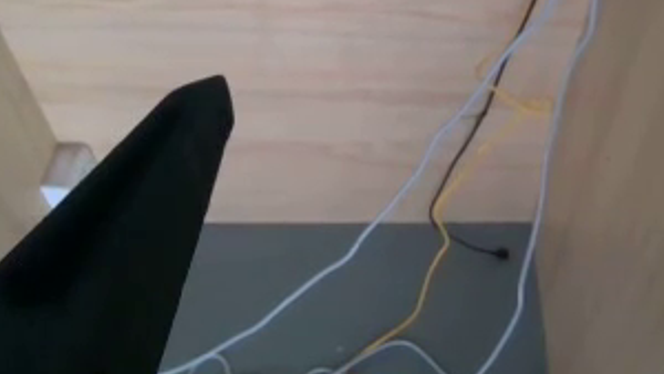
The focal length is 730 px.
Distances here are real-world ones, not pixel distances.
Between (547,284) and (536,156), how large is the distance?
198mm

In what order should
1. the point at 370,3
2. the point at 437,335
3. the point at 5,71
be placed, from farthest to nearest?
the point at 437,335 → the point at 5,71 → the point at 370,3

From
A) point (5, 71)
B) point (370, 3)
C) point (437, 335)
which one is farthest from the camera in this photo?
point (437, 335)

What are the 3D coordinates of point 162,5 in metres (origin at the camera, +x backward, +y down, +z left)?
(-0.959, -0.228, 0.207)

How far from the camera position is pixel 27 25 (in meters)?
1.00

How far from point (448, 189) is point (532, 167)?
144 millimetres

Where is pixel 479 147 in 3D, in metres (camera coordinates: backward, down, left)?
(-1.105, -0.059, -0.227)

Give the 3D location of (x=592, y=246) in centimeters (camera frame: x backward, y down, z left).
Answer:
(-86.4, 7.5, -31.7)

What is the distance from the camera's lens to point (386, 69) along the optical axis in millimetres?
1009

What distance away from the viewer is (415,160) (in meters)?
1.16

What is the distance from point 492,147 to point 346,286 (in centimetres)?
33.2

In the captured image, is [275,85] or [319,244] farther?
[319,244]

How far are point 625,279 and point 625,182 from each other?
10.2cm

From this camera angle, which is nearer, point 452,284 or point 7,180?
point 7,180

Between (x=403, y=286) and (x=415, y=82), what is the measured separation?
0.36m

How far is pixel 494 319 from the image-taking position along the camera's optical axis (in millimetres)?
1158

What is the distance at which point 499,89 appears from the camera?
99.9cm

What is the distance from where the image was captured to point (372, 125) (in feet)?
3.61

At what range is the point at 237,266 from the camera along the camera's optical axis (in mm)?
1271

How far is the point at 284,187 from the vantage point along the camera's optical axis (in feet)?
4.05

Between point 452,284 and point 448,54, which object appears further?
point 452,284

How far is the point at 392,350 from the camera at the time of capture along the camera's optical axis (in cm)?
115.5

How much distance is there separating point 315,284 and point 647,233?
657mm
